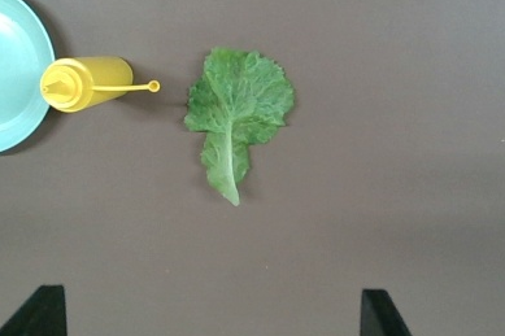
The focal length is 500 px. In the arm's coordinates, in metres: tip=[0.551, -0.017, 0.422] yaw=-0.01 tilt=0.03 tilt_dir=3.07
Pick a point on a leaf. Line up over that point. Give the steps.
Leaf: at (240, 101)
Going straight down, the gripper lands at: (249, 128)
Gap right in the image: about -0.010 m
Gap up in the image: about 0.032 m
Image right, in the arm's axes = (cos(yaw), sin(yaw)) = (cos(-0.01), sin(-0.01)) = (1.000, -0.010)
Image up, in the arm's axes = (-sin(yaw), cos(yaw)) = (0.010, 1.000)
Move = gap right * image right + gap up * image up = -0.010 * (1.000, -0.010) + 0.032 * (0.010, 1.000) = (-0.010, 0.032) m
Goal = tip + move = (0.551, -0.017) + (-0.010, 0.032) = (0.541, 0.015) m
Length of the move = sqrt((-0.010)^2 + 0.032^2) = 0.034 m
Lined up to begin with (within 0.02 m)? 0.034 >= 0.02, so no
